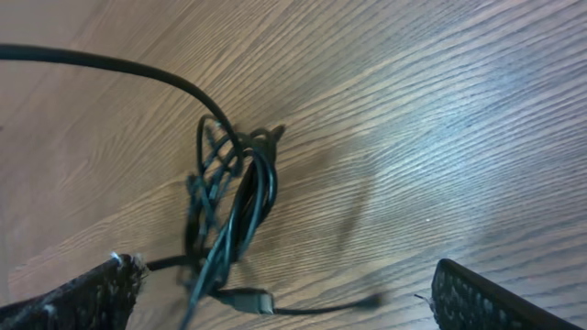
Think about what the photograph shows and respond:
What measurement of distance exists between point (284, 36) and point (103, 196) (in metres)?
0.417

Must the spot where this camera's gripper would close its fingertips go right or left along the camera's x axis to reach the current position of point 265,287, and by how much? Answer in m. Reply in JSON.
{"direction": "left", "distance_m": 0.027}

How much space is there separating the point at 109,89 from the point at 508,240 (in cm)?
58.7

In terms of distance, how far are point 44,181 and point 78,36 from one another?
1.048 feet

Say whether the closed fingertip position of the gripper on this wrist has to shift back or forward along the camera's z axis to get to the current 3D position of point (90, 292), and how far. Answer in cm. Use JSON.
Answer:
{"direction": "back", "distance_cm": 2.2}

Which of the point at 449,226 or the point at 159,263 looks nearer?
the point at 449,226

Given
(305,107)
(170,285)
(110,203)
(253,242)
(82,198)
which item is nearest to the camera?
(305,107)

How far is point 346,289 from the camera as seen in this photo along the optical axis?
27.5 centimetres

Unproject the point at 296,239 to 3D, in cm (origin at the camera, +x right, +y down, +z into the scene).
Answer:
(0.6, 7.8, 30.5)

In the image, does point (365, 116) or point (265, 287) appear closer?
point (365, 116)

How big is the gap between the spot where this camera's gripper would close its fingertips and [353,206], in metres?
0.189

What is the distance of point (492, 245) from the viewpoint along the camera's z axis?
21.7 centimetres

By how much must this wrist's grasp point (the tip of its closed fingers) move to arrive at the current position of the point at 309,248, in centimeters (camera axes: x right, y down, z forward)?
(1.9, 5.0, 20.2)

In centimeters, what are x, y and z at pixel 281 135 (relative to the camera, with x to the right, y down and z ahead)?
(-1.1, -3.0, 31.9)

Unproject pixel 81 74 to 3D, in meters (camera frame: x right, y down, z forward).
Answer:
(-0.407, -0.172, 0.572)

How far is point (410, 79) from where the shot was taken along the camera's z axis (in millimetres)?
252

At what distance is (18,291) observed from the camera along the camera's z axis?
2.285 ft

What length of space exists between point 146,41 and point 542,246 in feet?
1.743

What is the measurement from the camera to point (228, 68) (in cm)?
36.3

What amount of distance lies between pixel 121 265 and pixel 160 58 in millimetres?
421

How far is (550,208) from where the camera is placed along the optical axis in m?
0.201

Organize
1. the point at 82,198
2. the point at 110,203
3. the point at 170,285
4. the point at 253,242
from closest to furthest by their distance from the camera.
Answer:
the point at 253,242 < the point at 170,285 < the point at 110,203 < the point at 82,198

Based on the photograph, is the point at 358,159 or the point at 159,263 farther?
the point at 159,263

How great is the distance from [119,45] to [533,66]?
561 mm

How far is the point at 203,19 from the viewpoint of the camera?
390 mm

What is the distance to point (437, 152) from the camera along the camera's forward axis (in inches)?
9.40

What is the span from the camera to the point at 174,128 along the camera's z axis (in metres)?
0.413
